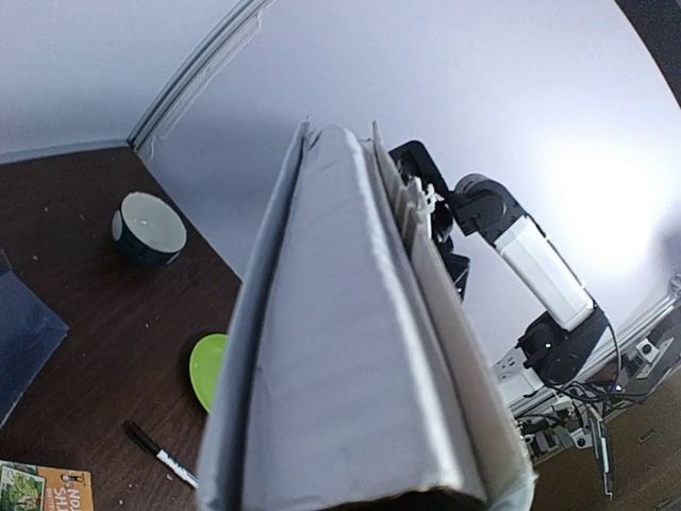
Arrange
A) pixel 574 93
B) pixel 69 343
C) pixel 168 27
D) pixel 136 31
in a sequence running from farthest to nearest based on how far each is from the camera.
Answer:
pixel 574 93 > pixel 168 27 > pixel 136 31 > pixel 69 343

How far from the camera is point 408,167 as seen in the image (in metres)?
0.35

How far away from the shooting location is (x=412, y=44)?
539mm

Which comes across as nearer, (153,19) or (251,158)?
(153,19)

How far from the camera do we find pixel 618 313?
629 millimetres

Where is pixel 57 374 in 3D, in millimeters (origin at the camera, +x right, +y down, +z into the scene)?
(-299, 111, 273)

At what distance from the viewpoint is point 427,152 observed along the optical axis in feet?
1.19

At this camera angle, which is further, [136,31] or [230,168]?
[230,168]

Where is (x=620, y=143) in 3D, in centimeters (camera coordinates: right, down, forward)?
(52.0, -23.5, 52.3)

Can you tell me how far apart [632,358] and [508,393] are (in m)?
0.45

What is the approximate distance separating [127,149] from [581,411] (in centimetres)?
118.1

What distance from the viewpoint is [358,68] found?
568 millimetres

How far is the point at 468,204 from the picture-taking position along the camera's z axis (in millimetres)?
358

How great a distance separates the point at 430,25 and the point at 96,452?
2.518 feet

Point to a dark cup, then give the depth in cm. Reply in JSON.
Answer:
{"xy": [148, 226], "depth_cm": 44.3}

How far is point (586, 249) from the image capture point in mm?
602

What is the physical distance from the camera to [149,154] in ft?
2.20

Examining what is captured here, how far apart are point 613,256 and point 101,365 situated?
2.853 feet
